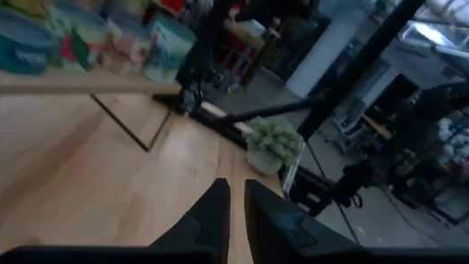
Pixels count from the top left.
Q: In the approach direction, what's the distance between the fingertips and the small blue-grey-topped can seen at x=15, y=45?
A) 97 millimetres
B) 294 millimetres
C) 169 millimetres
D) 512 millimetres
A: C)
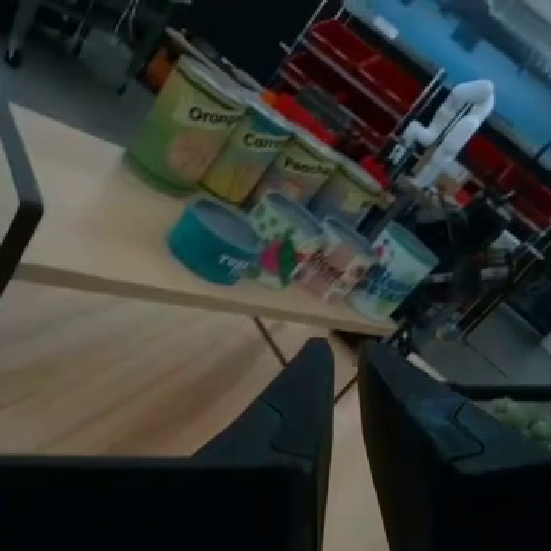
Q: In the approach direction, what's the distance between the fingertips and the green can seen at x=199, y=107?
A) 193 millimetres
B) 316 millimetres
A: B)
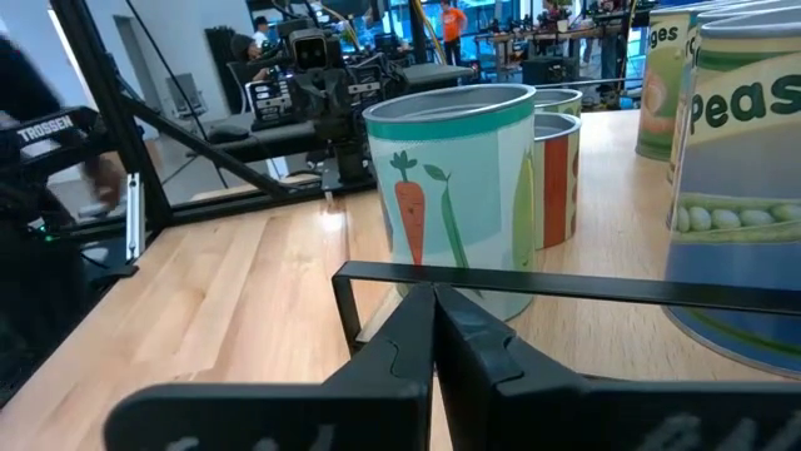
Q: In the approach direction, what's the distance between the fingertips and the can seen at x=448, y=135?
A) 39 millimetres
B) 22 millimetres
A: A)
